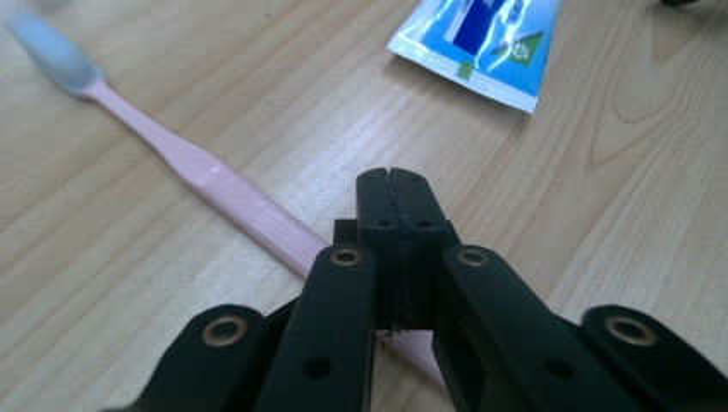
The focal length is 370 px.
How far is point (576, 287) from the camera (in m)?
0.124
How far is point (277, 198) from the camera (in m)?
0.124
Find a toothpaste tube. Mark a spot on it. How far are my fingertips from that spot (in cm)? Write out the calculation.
Where the fingertips would meet: pixel (380, 189), depth ≈ 10.8 cm
Toothpaste tube: pixel (478, 40), depth ≈ 14.0 cm
Ahead = object depth − fingertip depth = 14.0 − 10.8 = 3.2 cm
Right of the fingertips ≈ 3.9 cm
Down from the fingertips ≈ -5.8 cm
Straight-line distance = √(ahead² + right² + down²) = √(3.2² + 3.9² + (-5.8)²) = 7.7 cm
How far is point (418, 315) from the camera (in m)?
0.084
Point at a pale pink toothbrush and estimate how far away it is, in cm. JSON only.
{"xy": [220, 186], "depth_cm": 12.2}
